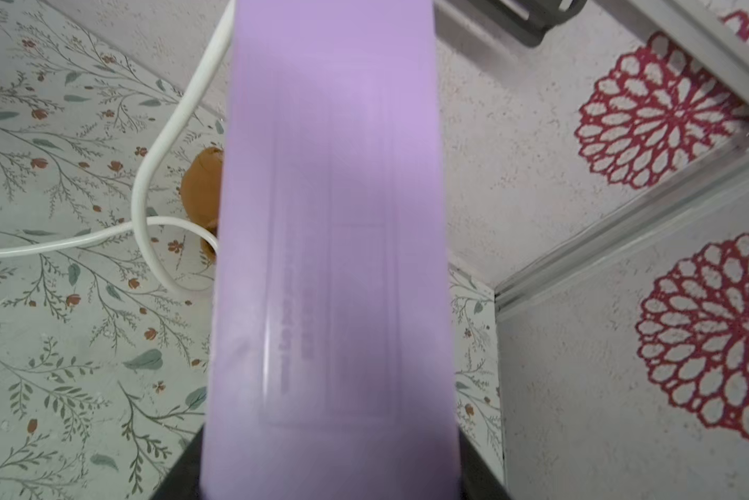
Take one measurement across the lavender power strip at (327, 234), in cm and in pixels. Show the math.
Real size: about 5.2 cm
Edges: (219, 234), (444, 234)
Apparent size = 444 - 219 = 225 px
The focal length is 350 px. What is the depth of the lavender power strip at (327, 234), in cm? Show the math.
Distance = focal length * real size / apparent size = 350 * 5.2 / 225 = 8.1 cm
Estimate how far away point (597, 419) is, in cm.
44.5
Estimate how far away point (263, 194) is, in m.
0.084
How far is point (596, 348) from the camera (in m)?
0.493
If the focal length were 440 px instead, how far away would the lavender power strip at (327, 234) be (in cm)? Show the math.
Distance = focal length * real size / apparent size = 440 * 5.2 / 225 = 10.2 cm
